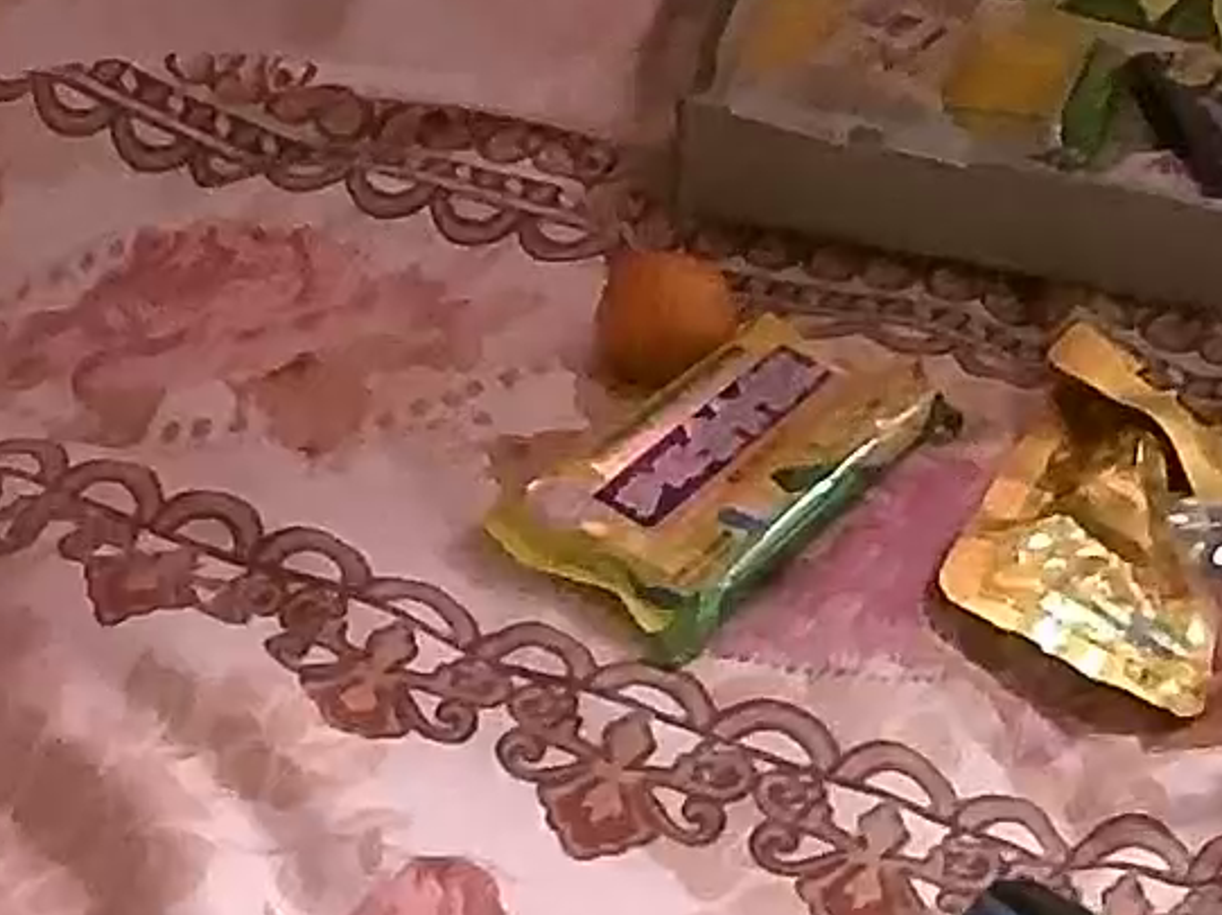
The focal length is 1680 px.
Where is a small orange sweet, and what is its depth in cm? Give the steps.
Location: (671, 312)
Endpoints: (597, 320), (739, 320)
Apparent size = 739 - 597 = 142 px
Real size ~ 3.5 cm
Distance = focal length * real size / apparent size = 1680 * 3.5 / 142 = 41.4 cm
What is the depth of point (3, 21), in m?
0.583
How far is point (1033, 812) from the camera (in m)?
0.308
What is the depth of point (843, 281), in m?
0.448
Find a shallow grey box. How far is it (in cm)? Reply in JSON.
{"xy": [746, 168], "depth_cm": 44.1}
